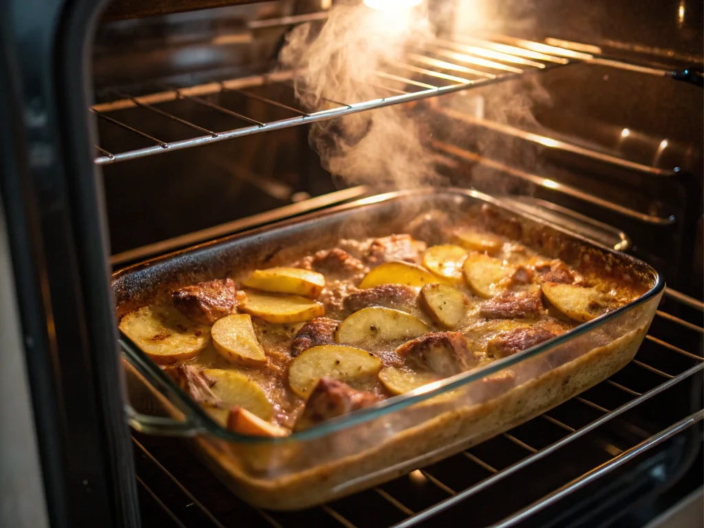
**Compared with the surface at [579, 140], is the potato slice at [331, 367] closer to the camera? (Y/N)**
Y

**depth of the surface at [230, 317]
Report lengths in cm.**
Close to 77.1cm.

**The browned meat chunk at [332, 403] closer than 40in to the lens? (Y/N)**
Y

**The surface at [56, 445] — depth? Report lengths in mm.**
564mm, roughly.

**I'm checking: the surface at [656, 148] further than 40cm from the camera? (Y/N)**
Y

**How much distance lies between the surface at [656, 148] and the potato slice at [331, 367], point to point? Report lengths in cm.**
I'd say 29.4cm.

